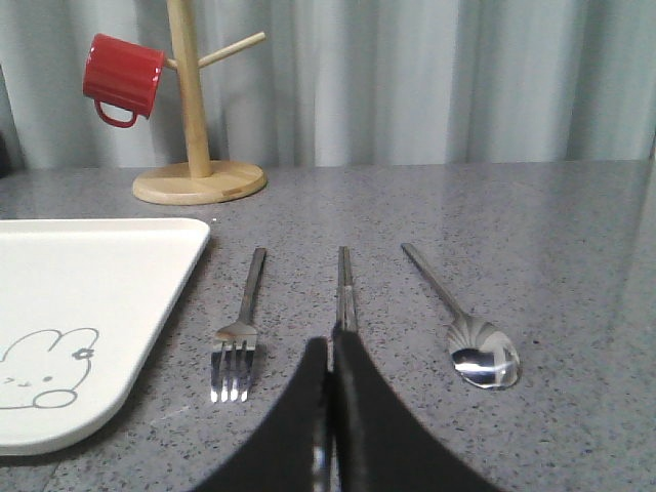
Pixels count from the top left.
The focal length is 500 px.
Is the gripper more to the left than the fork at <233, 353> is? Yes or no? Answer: No.
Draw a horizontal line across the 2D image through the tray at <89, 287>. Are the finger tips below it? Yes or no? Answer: Yes.
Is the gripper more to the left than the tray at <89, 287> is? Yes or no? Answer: No.
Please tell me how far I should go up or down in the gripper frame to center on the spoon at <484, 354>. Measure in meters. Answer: It's 0.083 meters down.
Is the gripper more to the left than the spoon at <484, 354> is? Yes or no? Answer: Yes.
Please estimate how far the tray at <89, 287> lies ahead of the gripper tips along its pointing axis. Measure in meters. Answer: Around 0.224 meters forward.
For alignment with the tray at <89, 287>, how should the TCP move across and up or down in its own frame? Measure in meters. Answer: The sideways and vertical offset from the gripper's axis to the tray at <89, 287> is 0.171 meters left and 0.090 meters down.
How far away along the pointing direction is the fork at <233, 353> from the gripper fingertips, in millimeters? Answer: 127 millimeters in the pointing direction.
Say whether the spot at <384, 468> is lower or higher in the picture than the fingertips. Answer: In the picture, the spot at <384, 468> appears lower than the fingertips.
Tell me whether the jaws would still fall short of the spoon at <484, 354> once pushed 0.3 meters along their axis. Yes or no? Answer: No.
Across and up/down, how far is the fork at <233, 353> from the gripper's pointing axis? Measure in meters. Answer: The gripper should go 0.052 meters left and 0.080 meters down.
